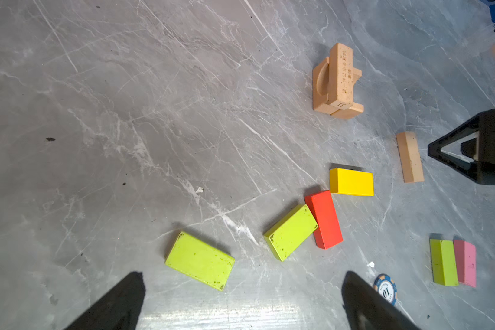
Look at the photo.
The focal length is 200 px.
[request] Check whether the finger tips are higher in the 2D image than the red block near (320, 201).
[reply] No
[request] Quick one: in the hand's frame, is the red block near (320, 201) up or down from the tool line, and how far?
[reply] Down: 57 millimetres
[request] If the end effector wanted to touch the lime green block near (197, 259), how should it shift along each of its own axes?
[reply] Left: 42 millimetres, then down: 70 millimetres, then forward: 74 millimetres
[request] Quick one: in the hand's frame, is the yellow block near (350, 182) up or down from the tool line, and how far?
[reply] Down: 48 millimetres
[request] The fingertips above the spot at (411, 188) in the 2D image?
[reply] No
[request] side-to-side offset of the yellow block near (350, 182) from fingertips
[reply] Right: 142 millimetres
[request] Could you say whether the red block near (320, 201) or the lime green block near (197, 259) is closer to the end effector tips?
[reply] The lime green block
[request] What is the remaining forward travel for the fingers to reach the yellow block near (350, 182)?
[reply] 165 millimetres
